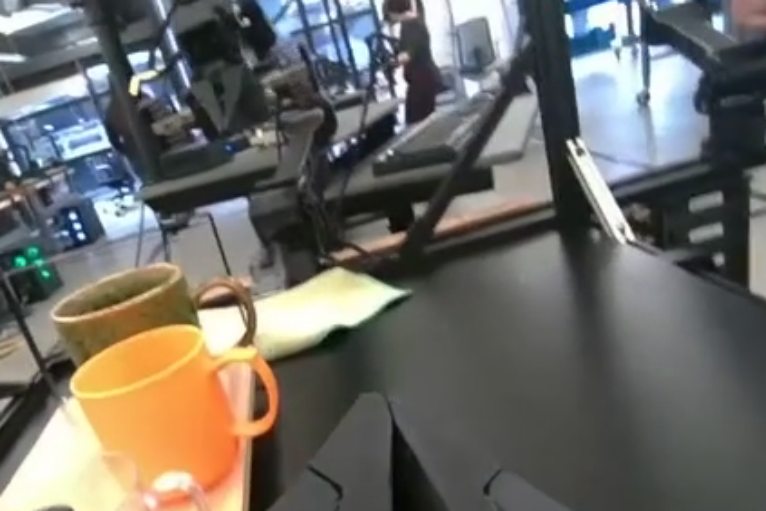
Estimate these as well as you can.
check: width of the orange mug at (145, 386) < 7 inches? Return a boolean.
True
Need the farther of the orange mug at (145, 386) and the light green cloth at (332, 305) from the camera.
The light green cloth
